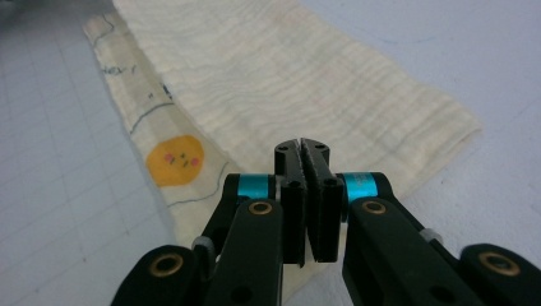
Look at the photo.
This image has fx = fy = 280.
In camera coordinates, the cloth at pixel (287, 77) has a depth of 19.1cm.
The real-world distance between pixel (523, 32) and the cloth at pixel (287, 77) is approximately 16.1cm.
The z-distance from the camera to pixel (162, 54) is 21.2cm.
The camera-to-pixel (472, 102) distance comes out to 16.2cm.
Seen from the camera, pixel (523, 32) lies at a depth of 18.6cm.
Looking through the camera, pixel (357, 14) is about 21.9cm away.
